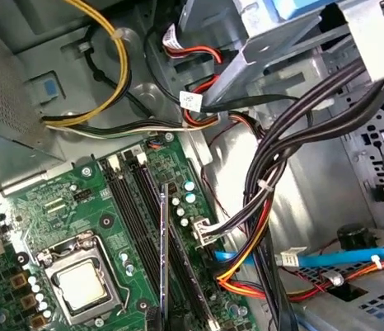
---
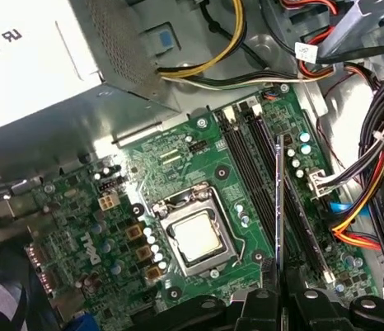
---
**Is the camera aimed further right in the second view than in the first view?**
no

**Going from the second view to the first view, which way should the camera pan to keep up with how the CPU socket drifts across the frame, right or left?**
left

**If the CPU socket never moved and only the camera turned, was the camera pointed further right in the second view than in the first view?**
no

